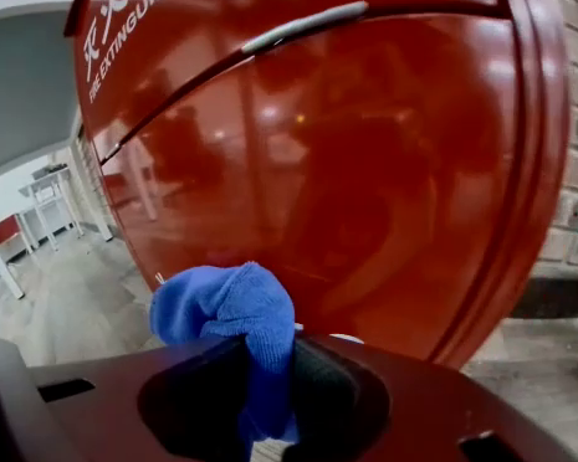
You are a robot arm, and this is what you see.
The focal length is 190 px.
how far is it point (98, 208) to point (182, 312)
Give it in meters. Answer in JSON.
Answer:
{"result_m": 1.489}
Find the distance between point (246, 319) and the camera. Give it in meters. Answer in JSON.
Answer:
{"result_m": 0.086}
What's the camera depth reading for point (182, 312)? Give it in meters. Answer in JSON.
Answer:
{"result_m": 0.097}
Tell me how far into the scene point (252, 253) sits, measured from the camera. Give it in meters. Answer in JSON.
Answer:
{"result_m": 0.093}
